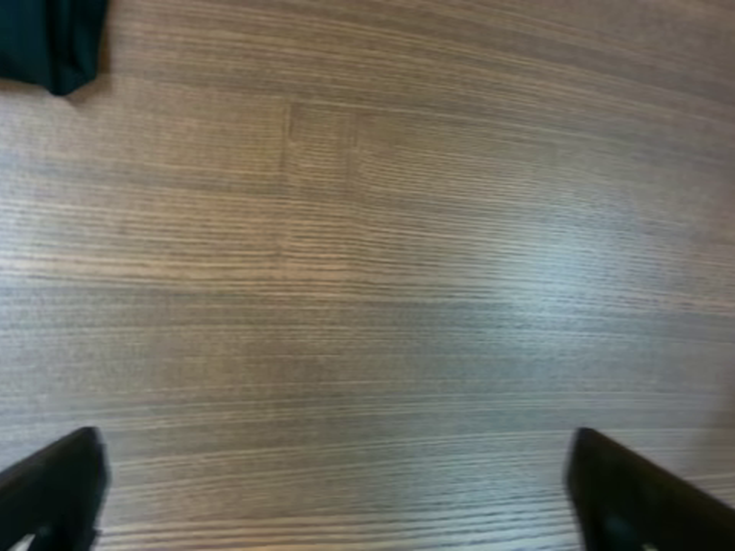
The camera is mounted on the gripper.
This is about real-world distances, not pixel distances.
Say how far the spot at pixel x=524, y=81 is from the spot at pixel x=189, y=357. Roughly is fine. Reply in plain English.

The actual distance between the spot at pixel x=524, y=81 and the spot at pixel x=189, y=357 is close to 25 centimeters.

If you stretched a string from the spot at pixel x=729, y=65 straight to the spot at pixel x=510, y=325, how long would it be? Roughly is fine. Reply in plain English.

A straight line from the spot at pixel x=729, y=65 to the spot at pixel x=510, y=325 would be 26 centimeters long.

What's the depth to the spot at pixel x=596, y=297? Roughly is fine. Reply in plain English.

Looking through the camera, the spot at pixel x=596, y=297 is about 33 centimeters away.

